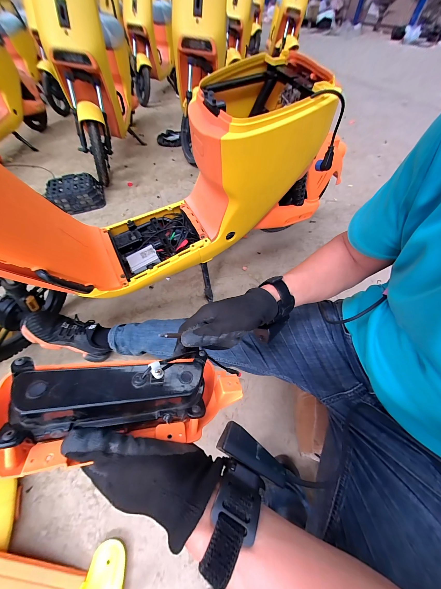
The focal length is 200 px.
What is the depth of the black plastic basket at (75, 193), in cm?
129.1
